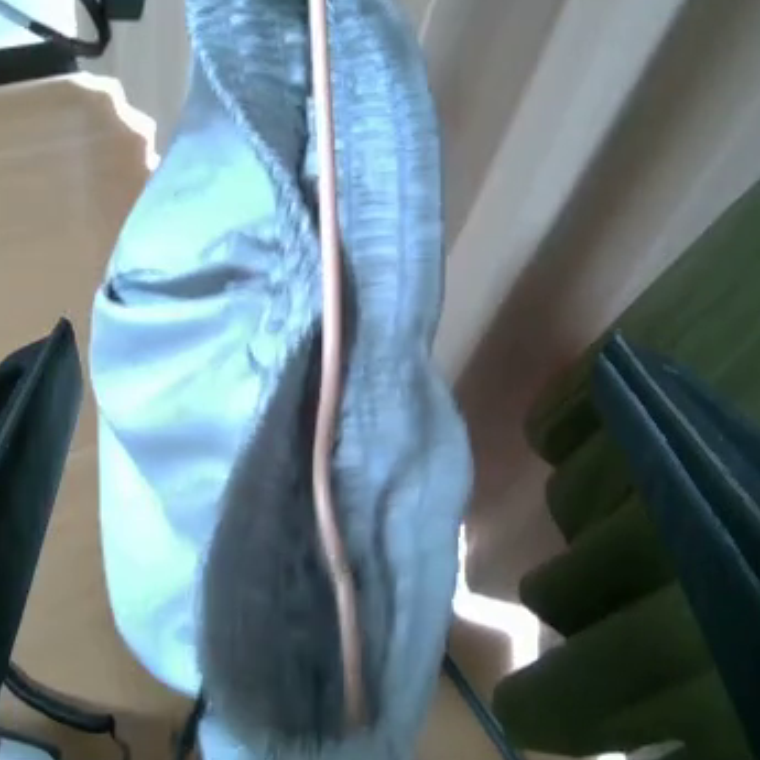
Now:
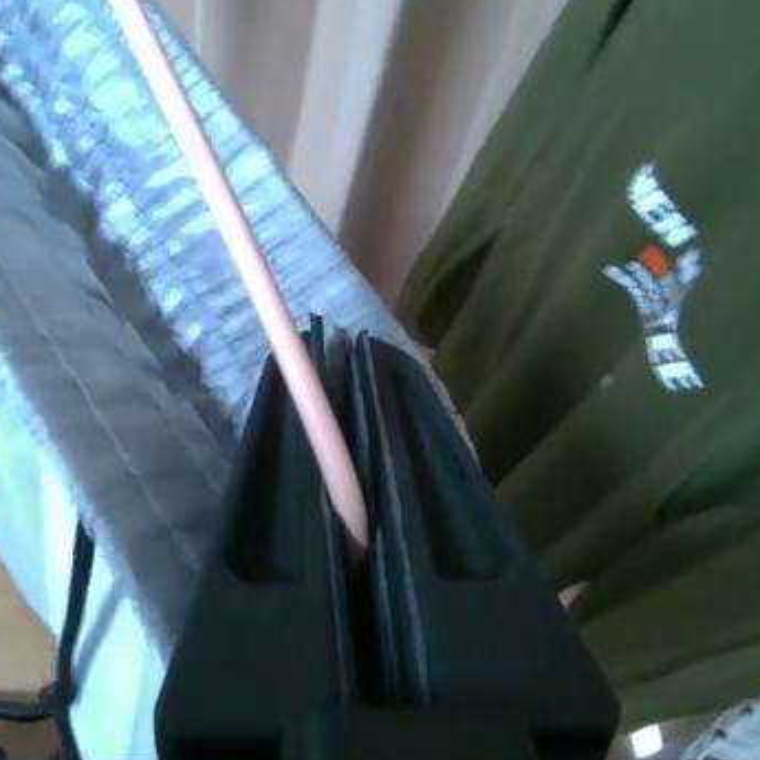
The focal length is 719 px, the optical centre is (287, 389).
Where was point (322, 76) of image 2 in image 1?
[495, 184]
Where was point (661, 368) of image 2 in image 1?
out of view
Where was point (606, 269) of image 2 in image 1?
out of view
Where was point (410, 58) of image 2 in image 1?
[588, 187]
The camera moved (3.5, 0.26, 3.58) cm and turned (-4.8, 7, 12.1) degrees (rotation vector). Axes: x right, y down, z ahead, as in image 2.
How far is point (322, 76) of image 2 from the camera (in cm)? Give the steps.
In image 1: (495, 184)
Lens distortion: small
Without the rotation = (495, 184) rotated by (4.8, -7, -12.1) degrees = (354, 93)
Parallax in x = 354 - 322 = 32 px
Pixels from centre = 354 - 287 = 67 px
Depth = (focal length × move right - pixels from centre × move ahead) / parallax = (719 × 3.5 - 67 × 3.58) / 32 = (2516.5 - 239.86) / 32 = 2276.64 / 32 = 71.1 cm
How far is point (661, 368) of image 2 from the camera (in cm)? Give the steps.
In image 1: out of view, so can't triangulate
Depth by eye ≈ 27.2 cm
